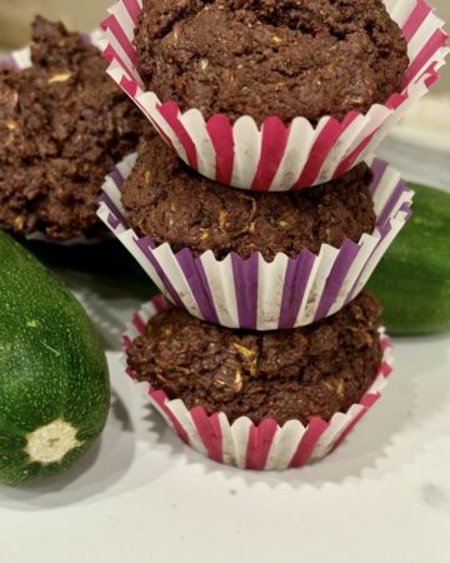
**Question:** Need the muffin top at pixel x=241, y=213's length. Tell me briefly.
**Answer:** Probably 65 mm.

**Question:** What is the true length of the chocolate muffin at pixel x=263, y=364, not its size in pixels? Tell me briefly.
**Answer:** Roughly 67 mm at its longest.

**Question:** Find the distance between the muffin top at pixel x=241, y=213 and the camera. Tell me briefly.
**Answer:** Maybe 324 mm.

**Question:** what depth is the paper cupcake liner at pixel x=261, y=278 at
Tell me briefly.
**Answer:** Roughly 325 mm from the viewpoint.

